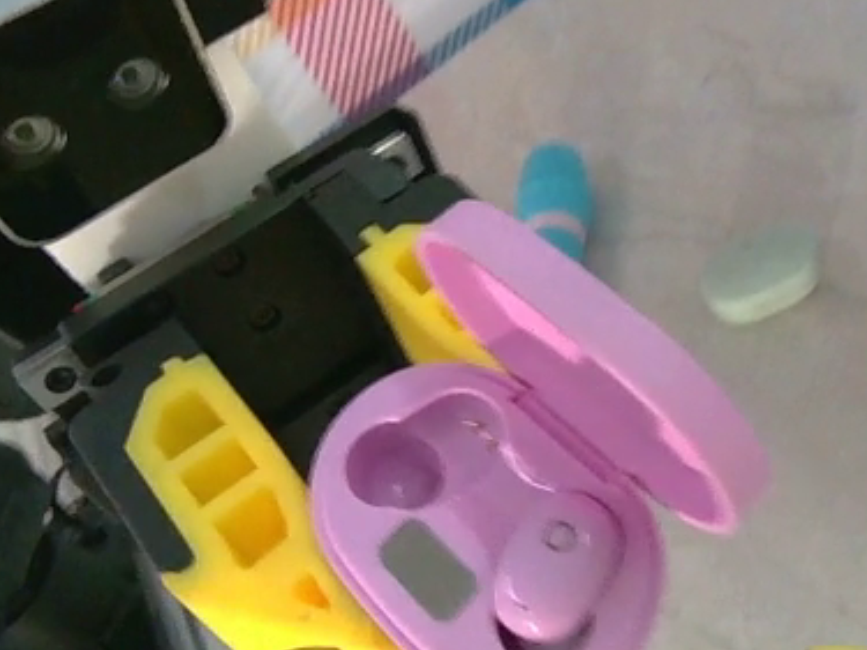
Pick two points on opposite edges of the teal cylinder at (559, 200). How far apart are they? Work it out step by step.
Real span ≈ 4.7 cm
Edges: (515, 191), (594, 207)
Apparent span = √((594 - 515)² + (207 - 191)²) = 81 px
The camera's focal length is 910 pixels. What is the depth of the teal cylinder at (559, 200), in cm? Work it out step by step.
Depth = focal length · real span / apparent span = 910 · 4.7 / 81 = 52.8 cm
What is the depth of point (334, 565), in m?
0.13
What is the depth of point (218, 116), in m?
0.16
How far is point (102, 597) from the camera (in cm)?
48.6
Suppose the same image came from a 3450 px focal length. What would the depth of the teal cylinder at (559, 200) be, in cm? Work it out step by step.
Depth = focal length · real span / apparent span = 3450 · 4.7 / 81 = 200.2 cm
